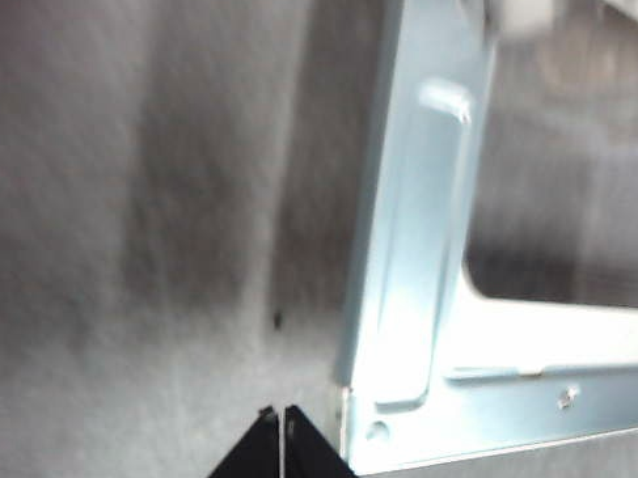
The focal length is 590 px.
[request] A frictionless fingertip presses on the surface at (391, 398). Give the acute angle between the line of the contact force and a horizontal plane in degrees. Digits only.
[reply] 84
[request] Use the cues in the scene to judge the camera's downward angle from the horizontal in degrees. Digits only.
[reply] 53
